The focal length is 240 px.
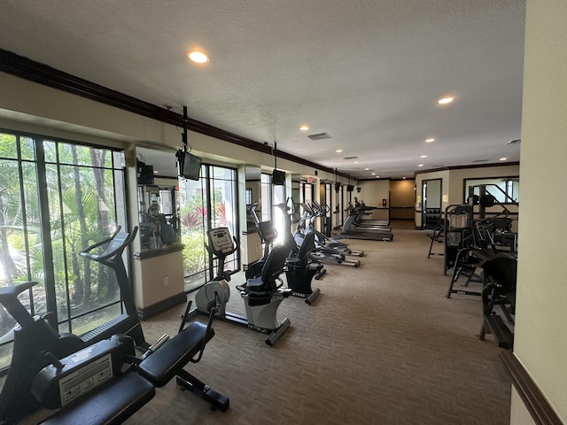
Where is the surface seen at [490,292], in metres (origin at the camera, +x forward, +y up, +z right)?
(2.69, -0.91, 2.36)

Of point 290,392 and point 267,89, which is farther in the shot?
point 267,89

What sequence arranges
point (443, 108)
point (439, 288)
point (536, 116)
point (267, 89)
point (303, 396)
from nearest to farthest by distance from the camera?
point (536, 116), point (303, 396), point (267, 89), point (443, 108), point (439, 288)

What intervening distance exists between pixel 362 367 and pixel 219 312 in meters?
1.83

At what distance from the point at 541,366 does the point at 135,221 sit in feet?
12.4

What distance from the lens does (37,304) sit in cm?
248

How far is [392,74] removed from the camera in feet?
7.46

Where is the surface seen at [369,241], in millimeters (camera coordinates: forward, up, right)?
(8625, -1054, 3161)

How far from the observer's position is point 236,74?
224 centimetres

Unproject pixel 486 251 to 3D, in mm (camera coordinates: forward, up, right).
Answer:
(3086, -505, 2662)

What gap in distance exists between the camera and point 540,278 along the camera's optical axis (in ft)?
2.92

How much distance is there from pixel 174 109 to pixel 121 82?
781mm

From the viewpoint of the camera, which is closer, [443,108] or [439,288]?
[443,108]

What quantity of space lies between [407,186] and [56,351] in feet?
55.8

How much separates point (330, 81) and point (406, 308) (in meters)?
3.19

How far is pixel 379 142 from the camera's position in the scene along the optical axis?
5184 millimetres

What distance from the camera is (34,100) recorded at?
2070 millimetres

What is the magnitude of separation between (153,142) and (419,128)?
4.27 m

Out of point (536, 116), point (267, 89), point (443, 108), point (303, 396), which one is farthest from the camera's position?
point (443, 108)

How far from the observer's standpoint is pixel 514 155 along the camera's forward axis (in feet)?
23.2

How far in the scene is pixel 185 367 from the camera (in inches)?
90.8

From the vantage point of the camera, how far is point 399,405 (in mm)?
1833

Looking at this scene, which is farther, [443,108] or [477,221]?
[477,221]
